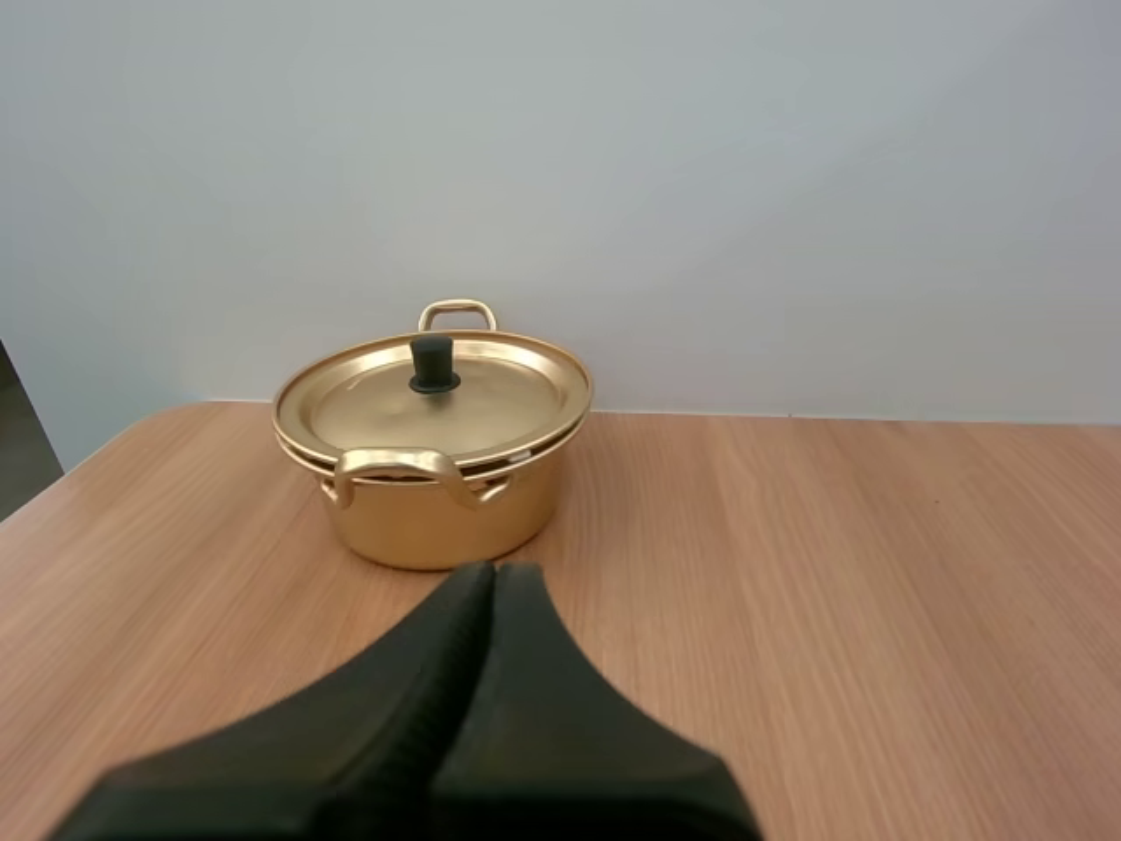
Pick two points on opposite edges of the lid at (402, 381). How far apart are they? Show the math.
Actual size ≈ 16.5 cm
Edge pixels: (292, 379), (591, 387)
Apparent size = √((591 - 292)² + (387 - 379)²) = 299 px
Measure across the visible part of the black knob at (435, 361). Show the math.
Actual size ≈ 3.1 cm
Edge pixels: (435, 335), (435, 393)
Apparent size = 393 - 335 = 58 px
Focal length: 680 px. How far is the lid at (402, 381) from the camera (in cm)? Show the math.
Depth = focal length · actual size / apparent size = 680 · 16.5 / 299 = 37.5 cm
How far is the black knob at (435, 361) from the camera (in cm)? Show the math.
Depth = focal length · actual size / apparent size = 680 · 3.1 / 58 = 36.3 cm
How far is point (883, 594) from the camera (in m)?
0.33
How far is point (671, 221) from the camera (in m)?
0.44
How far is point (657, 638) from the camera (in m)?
0.31
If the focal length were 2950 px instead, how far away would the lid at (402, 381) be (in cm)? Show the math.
Depth = focal length · actual size / apparent size = 2950 · 16.5 / 299 = 162.8 cm
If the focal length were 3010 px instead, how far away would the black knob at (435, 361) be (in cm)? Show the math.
Depth = focal length · actual size / apparent size = 3010 · 3.1 / 58 = 160.9 cm
